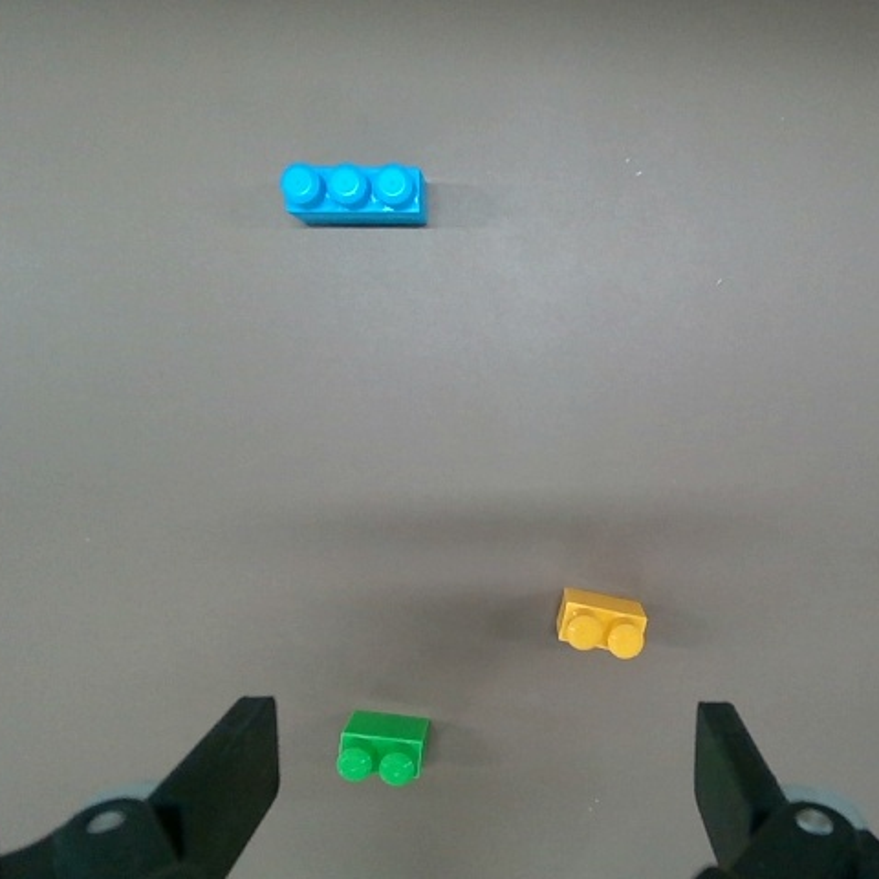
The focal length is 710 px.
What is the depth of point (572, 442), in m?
0.552
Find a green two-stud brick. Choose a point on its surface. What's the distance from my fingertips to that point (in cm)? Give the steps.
Where the fingertips would meet: at (490, 715), depth ≈ 16.4 cm
Green two-stud brick: at (385, 749), depth ≈ 53.3 cm
Forward = object depth - fingertip depth = 53.3 - 16.4 = 36.9 cm
Right of the fingertips ≈ -10.2 cm
Down from the fingertips ≈ 16.6 cm
Total distance = √(forward² + right² + down²) = √(36.9² + (-10.2)² + 16.6²) = 41.7 cm
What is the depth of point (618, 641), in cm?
52.2
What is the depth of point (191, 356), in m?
0.539
